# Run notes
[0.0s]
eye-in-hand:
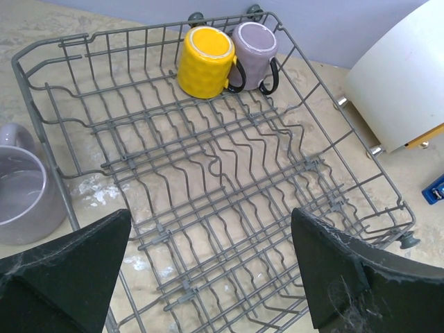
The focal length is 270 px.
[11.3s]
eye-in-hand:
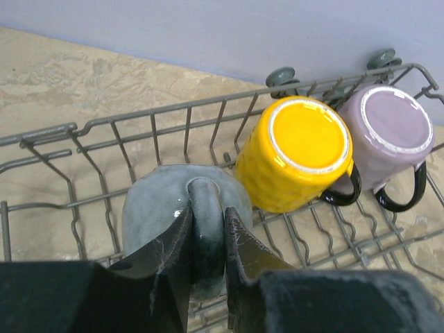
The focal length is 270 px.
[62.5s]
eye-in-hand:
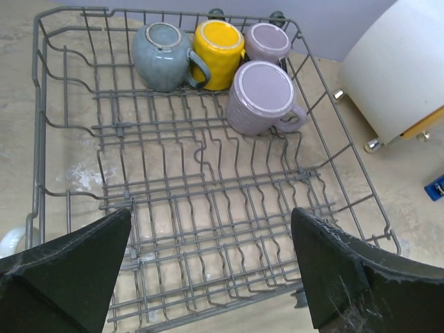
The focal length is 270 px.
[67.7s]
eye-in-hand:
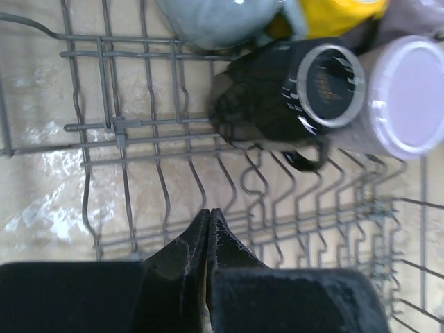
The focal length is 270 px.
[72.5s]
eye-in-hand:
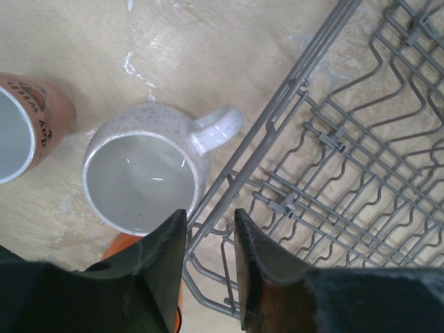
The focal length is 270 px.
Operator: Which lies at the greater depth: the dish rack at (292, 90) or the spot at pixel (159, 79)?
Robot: spot at pixel (159, 79)
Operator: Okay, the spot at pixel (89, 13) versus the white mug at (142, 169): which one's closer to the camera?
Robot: spot at pixel (89, 13)
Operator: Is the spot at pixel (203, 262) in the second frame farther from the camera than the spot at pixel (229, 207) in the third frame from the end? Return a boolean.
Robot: False
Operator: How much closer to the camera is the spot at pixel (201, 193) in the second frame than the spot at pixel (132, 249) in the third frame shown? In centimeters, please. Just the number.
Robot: 21.8
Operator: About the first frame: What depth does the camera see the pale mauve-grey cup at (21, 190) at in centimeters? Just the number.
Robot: 35.4
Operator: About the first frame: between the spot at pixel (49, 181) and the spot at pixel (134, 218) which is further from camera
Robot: spot at pixel (134, 218)
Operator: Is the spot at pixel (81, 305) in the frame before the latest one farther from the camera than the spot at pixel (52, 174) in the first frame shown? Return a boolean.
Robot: False
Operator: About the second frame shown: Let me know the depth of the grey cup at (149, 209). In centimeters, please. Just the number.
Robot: 14.6
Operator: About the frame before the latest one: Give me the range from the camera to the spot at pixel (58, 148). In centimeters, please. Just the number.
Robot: 21.6
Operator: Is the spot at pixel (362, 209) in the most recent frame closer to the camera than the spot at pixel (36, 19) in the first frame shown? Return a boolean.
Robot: True
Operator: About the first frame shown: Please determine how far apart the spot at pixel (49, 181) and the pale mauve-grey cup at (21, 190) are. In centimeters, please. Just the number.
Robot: 9.9
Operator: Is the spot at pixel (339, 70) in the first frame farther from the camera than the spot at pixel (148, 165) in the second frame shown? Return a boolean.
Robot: True
